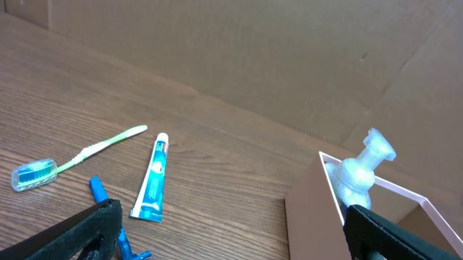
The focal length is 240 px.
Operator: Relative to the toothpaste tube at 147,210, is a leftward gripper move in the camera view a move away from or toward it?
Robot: toward
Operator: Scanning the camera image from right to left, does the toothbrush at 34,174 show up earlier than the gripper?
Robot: no
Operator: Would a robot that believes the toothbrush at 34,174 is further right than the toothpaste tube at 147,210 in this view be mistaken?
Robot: yes
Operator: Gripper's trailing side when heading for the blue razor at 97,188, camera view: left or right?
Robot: right
